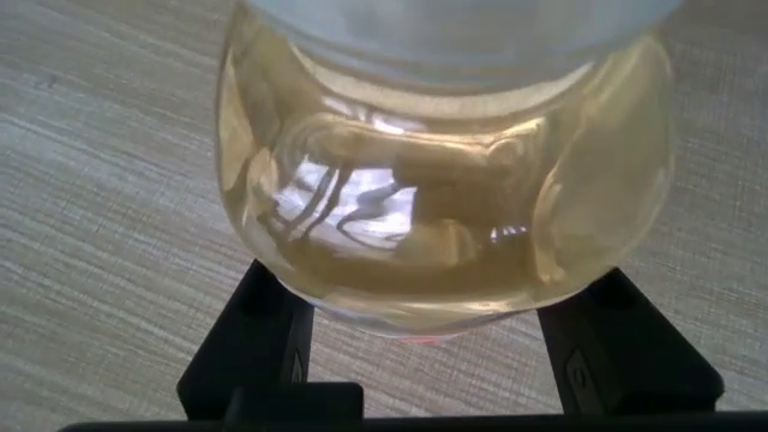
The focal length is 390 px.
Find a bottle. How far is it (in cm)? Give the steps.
Location: (497, 83)
Endpoints: (219, 169), (671, 169)
Size in the image = 671 - 219 = 452 px
Actual size: about 23.1 cm
Distance from the camera = focal length * actual size / size in the image = 390 * 23.1 / 452 = 19.9 cm
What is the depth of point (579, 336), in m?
0.080
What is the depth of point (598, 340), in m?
0.072
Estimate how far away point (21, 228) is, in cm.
19.3
